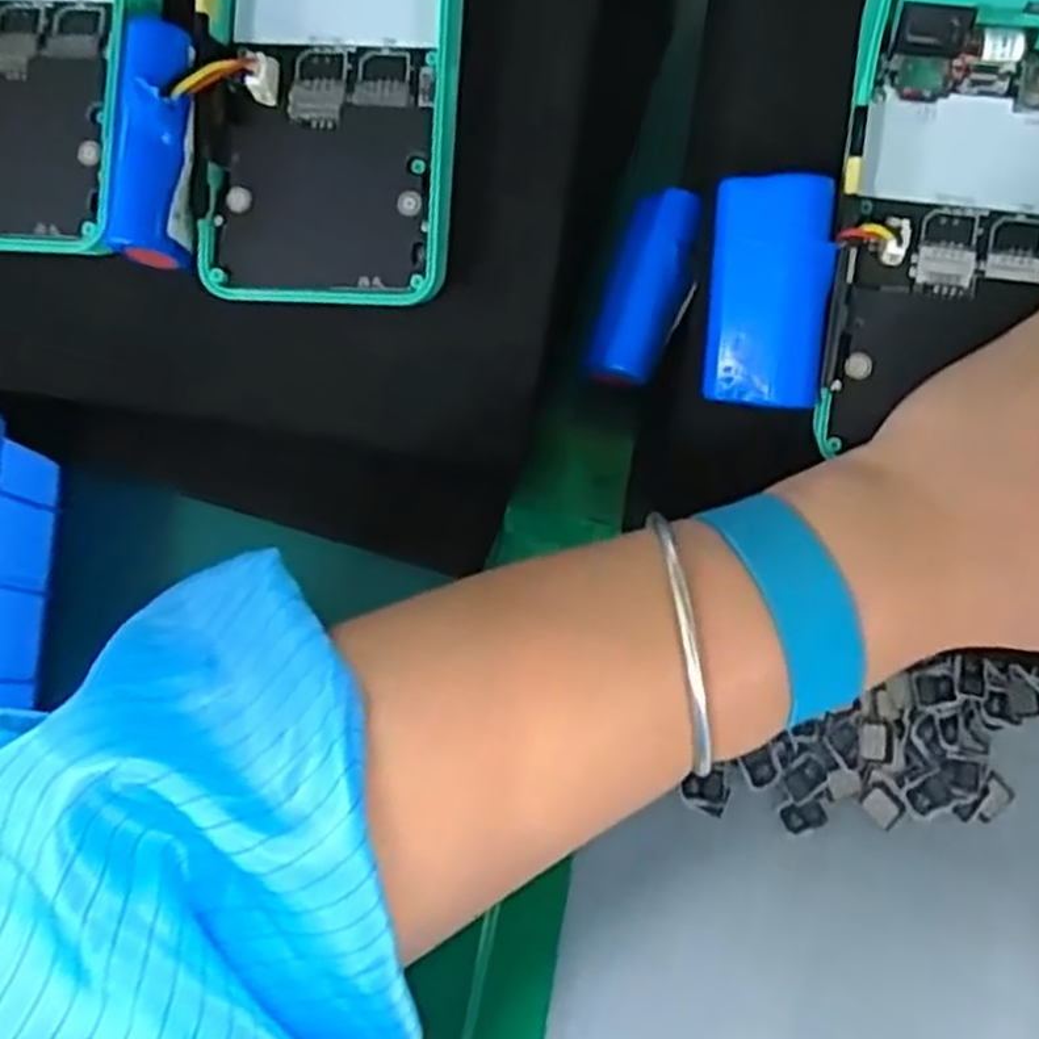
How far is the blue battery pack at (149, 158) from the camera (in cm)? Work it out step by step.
Edges: (151, 15), (147, 266)
Physical size ≈ 7.5 cm
Size in pixels = √((151 - 147)² + (266 - 15)²) = 251 px
Focal length ≈ 920 px
Distance = focal length × physical size / size in pixels = 920 × 7.5 / 251 = 27.5 cm
